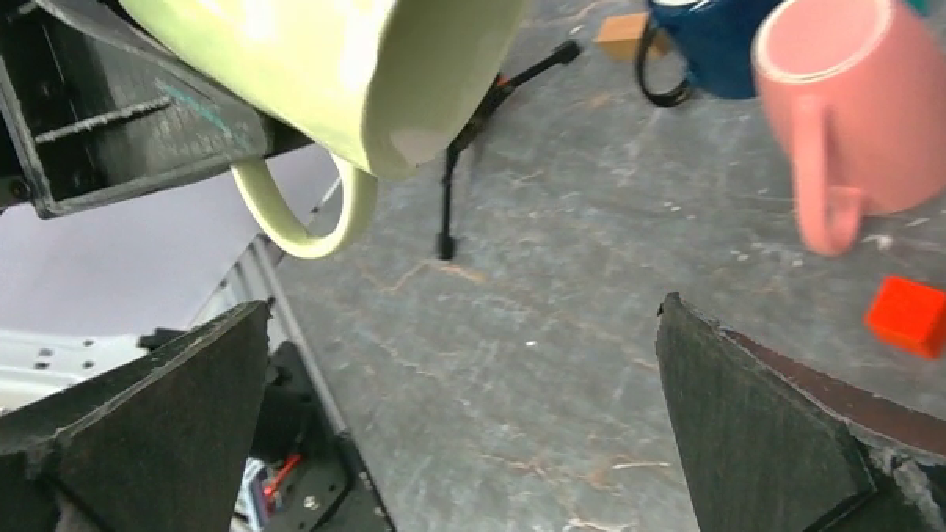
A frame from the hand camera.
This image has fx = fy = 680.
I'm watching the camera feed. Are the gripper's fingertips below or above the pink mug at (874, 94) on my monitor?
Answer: In the photo, the gripper's fingertips are below the pink mug at (874, 94).
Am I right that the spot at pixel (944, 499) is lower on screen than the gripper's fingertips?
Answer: Yes.
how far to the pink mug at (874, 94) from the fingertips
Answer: The pink mug at (874, 94) is 23.7 centimetres away.
